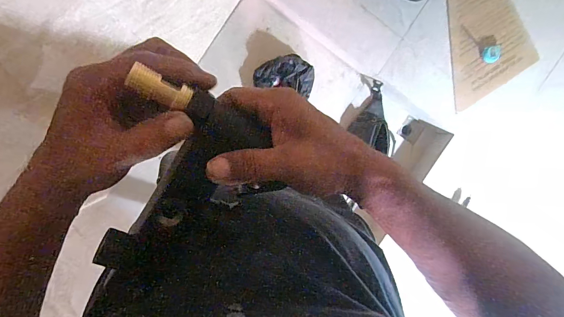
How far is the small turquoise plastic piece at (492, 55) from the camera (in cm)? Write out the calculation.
Endpoints: (481, 53), (501, 53)
Real size ≈ 8.2 cm
Apparent size = 501 − 481 = 20 px
Focal length ≈ 330 px
Depth = focal length × real size ÷ apparent size = 330 × 8.2 ÷ 20 = 135.3 cm
